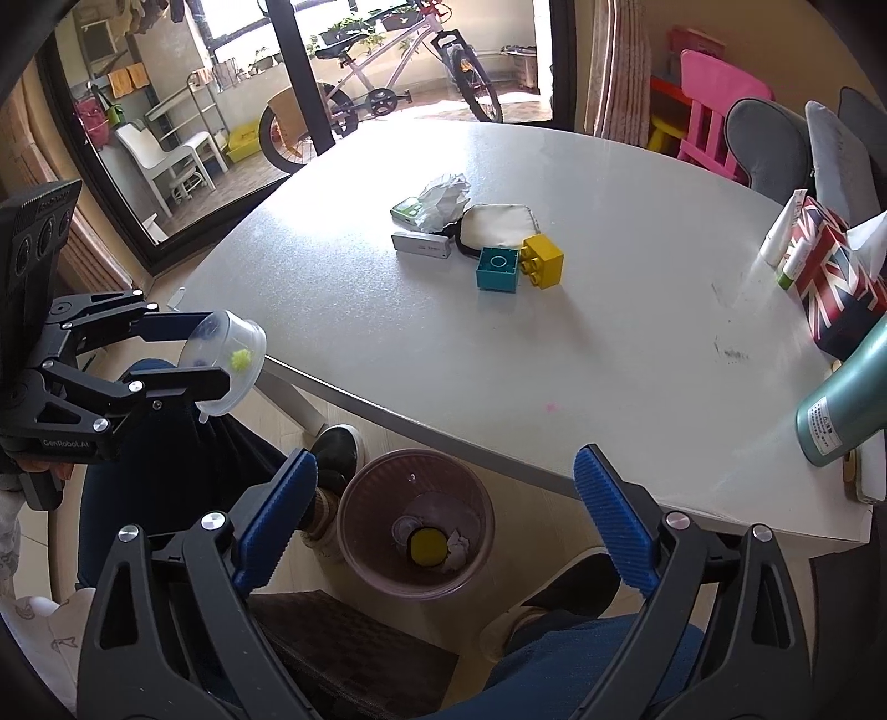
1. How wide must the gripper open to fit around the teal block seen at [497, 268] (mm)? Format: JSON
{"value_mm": 33}
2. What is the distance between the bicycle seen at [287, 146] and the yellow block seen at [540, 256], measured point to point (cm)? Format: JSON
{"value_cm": 167.9}
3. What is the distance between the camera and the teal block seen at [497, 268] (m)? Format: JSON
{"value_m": 0.262}
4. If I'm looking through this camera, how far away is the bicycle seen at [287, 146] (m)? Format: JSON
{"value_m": 1.322}
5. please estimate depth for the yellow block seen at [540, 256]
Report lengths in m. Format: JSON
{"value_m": 0.248}
